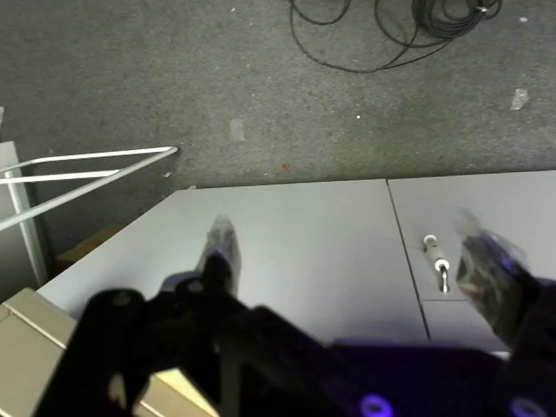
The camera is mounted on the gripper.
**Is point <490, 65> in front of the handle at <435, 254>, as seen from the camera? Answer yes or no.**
No

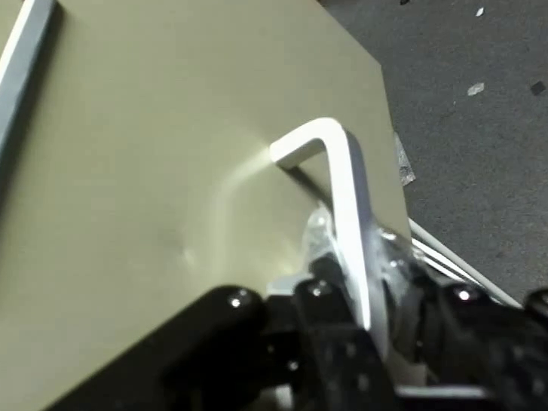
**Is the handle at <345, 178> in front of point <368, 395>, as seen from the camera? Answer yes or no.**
No

